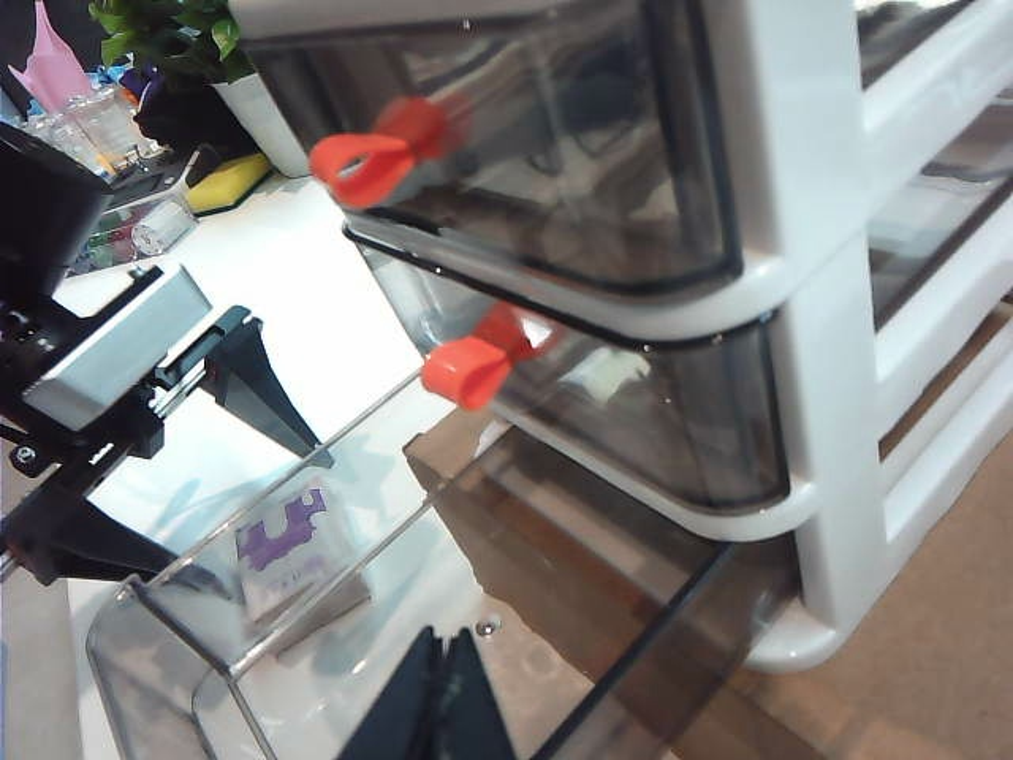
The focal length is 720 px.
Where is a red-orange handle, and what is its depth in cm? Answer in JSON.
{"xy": [364, 167], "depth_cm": 12.7}
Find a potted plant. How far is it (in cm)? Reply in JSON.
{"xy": [184, 38], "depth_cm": 79.3}
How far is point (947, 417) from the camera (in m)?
0.177
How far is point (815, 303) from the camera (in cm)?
11.0
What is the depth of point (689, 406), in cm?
12.2
